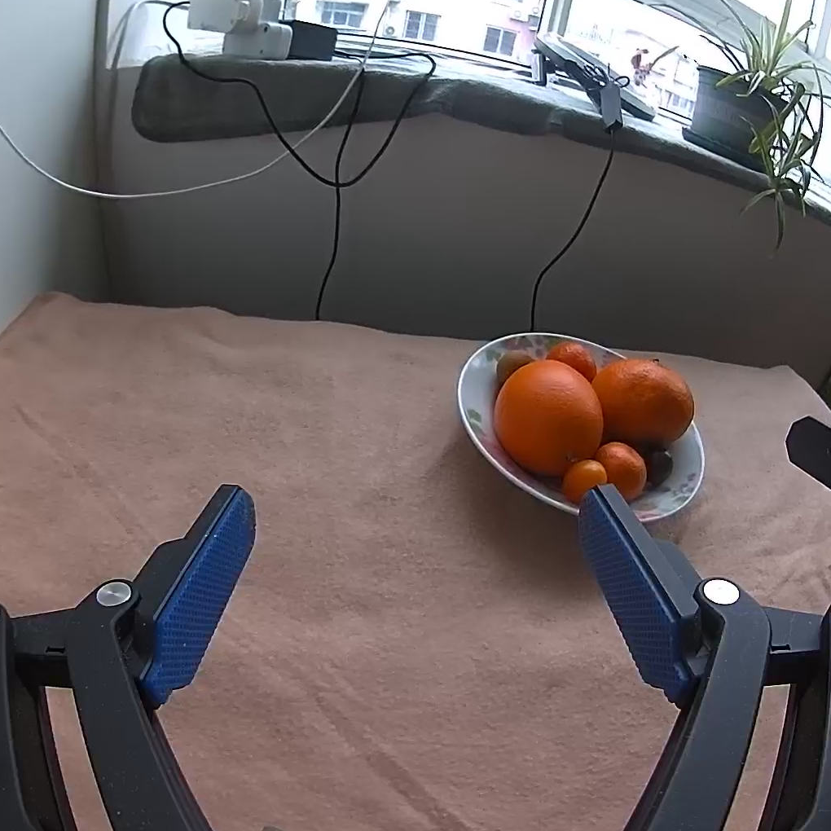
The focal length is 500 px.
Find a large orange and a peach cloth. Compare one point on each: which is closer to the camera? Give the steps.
Large orange: at (547, 408), depth ≈ 27.0 cm
Peach cloth: at (419, 688), depth ≈ 18.6 cm
Compare the depths: 18.6 < 27.0
Closer: peach cloth
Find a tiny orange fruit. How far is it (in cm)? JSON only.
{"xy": [578, 475], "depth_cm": 25.4}
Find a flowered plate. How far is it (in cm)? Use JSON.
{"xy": [678, 490], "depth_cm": 27.5}
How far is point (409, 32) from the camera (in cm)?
104.4
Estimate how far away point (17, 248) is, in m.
0.31
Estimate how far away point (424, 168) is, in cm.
46.1
